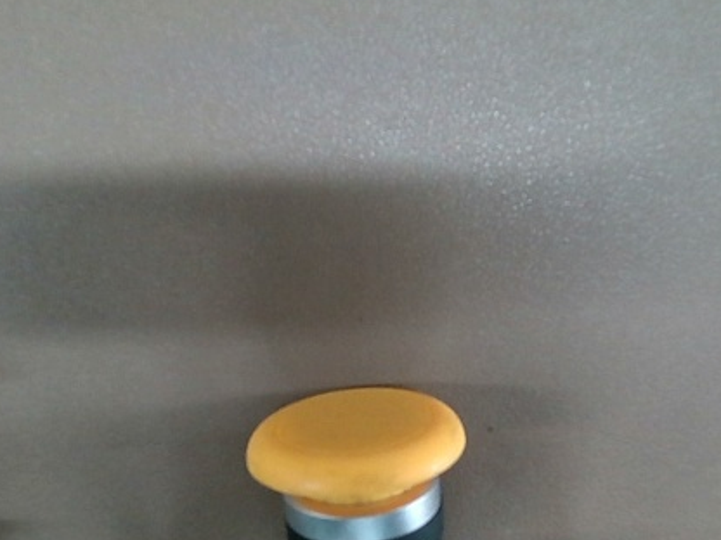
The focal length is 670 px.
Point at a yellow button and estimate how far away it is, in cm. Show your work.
Location: (347, 445)
Opposite edges: (248, 446), (463, 446)
Size in pixels = 463 − 248 = 215 px
True size ≈ 3.9 cm
Depth = focal length × true size ÷ size in pixels = 670 × 3.9 ÷ 215 = 12.2 cm
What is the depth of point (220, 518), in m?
0.146
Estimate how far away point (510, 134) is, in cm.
12.9
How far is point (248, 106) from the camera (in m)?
0.125
